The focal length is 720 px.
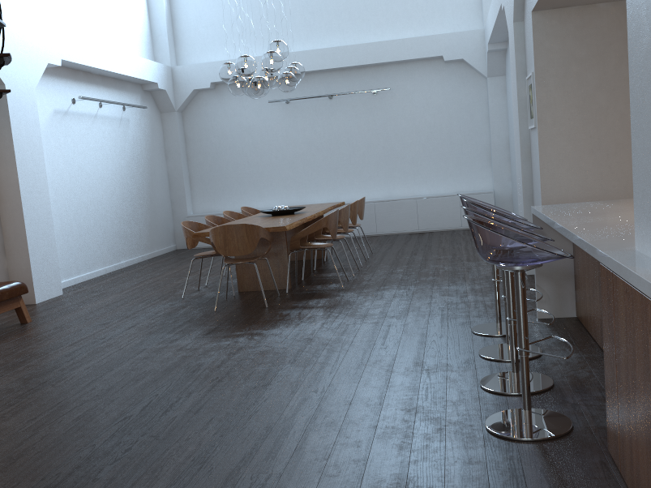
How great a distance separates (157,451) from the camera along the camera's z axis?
137 inches

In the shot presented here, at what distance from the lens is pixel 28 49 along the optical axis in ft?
28.5

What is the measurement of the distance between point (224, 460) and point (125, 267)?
28.1ft

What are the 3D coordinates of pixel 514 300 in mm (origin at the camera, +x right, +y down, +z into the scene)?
(1033, 309, 3933)

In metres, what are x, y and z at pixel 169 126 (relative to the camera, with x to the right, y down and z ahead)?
(-2.88, -2.18, 13.32)

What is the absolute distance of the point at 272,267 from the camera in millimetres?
7893

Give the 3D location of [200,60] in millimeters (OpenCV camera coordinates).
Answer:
(-2314, -3401, 13374)

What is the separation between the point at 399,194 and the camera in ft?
42.8

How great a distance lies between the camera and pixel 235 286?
8.41m

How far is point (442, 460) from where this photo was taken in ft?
10.1

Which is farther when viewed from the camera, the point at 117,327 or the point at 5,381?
the point at 117,327

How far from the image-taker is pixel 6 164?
8.30 meters

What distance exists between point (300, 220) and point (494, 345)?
11.4ft

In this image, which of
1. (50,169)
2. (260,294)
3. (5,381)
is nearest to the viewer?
(5,381)

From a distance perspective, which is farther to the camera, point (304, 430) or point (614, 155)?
point (614, 155)

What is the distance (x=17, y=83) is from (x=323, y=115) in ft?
19.4

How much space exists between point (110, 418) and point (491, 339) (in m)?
2.59

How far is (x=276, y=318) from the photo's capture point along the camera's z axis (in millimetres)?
6353

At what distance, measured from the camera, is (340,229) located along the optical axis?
31.1 ft

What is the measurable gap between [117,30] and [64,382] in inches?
329

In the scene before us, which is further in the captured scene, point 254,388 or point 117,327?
point 117,327

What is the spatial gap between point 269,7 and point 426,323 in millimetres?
9040

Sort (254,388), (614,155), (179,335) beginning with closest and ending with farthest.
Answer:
(254,388) < (179,335) < (614,155)
